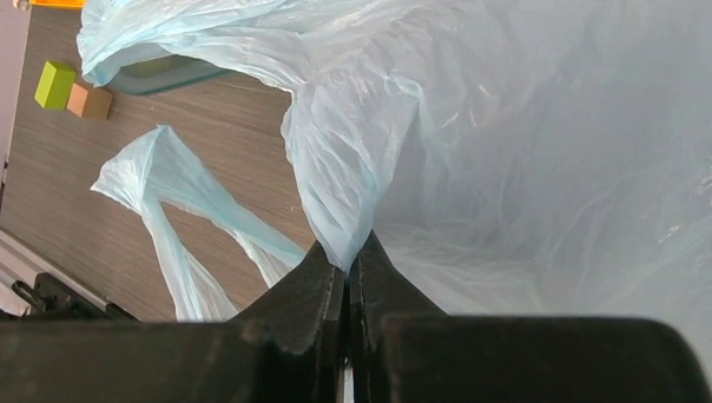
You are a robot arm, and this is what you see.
Camera distance of the spot at pixel (145, 114)?

Roughly 52.0 cm.

Camera distance of the spot at pixel (94, 240)?

Roughly 57.5 cm.

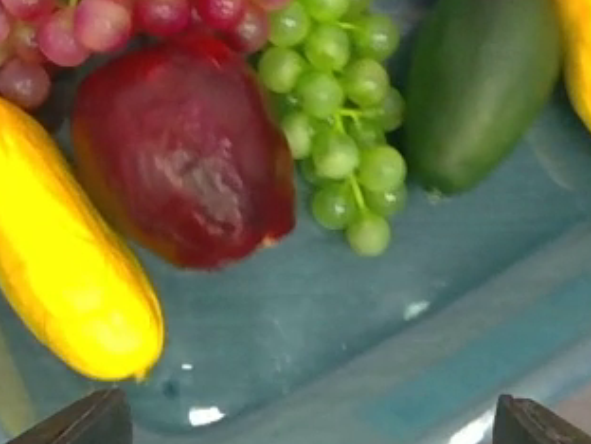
Camera distance of the spot at pixel (502, 84)?

Roughly 32.4 cm.

Camera distance of the spot at pixel (141, 418)?

Roughly 33.7 cm.

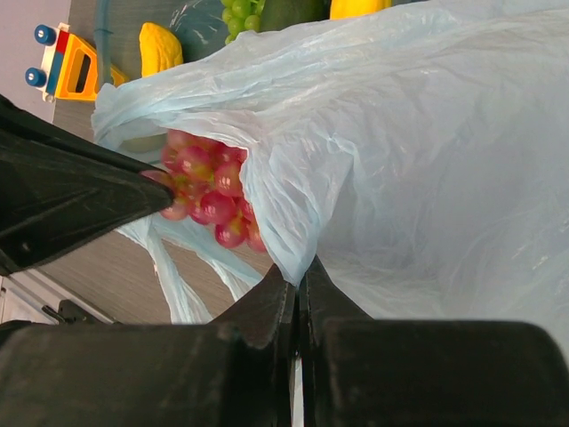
Camera distance of the spot at pixel (50, 240)?

Roughly 19.6 cm.

Camera distance of the spot at pixel (141, 196)?

Roughly 19.9 cm.

